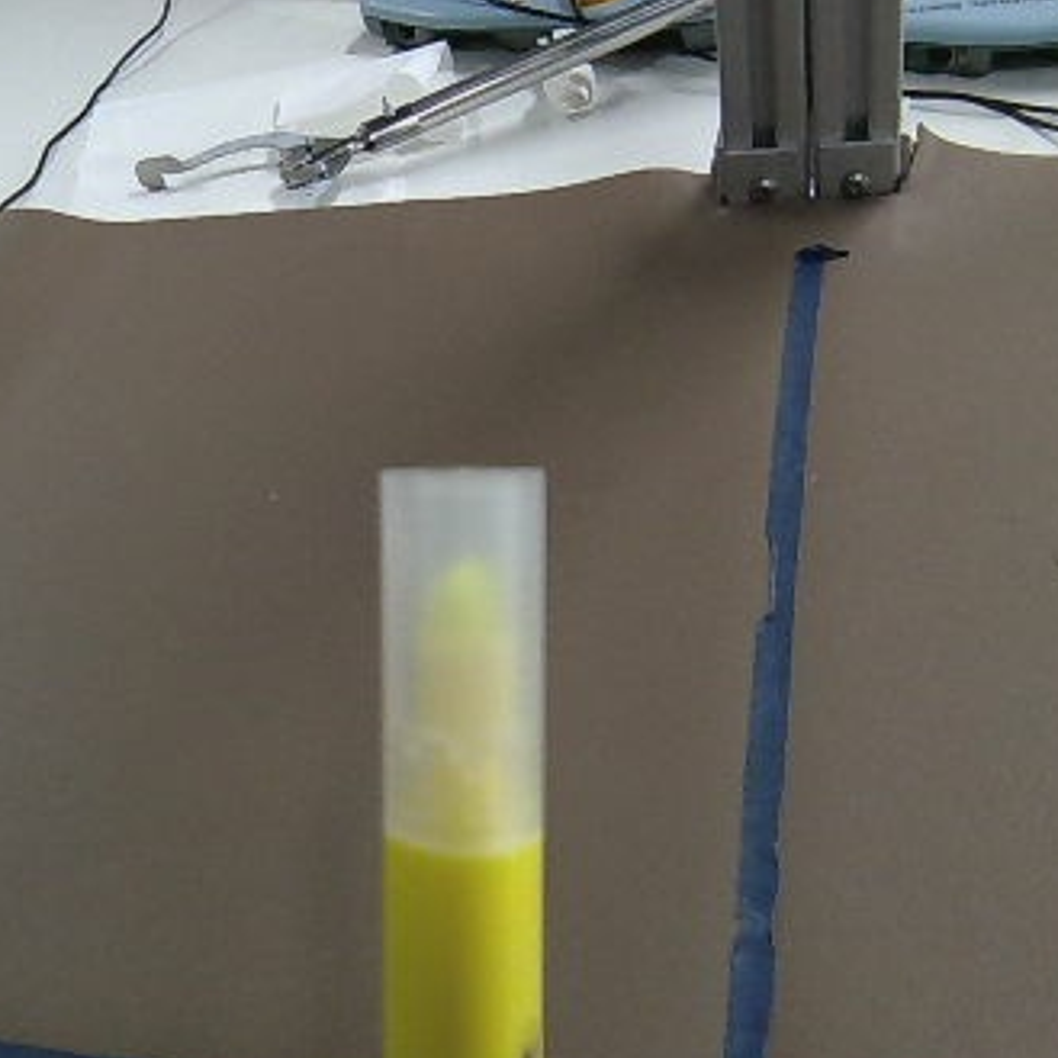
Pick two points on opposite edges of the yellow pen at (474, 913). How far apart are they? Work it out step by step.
Actual size: about 1.4 cm
Opposite edges: (387, 913), (541, 913)
Apparent size = 541 - 387 = 154 px
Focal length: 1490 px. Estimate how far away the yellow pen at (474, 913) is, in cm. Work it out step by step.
Distance = focal length * actual size / apparent size = 1490 * 1.4 / 154 = 13.5 cm
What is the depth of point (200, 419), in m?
0.556
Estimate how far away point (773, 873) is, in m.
0.360
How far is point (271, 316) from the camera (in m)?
0.596
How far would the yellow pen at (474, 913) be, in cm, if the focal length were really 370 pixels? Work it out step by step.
Distance = focal length * actual size / apparent size = 370 * 1.4 / 154 = 3.4 cm
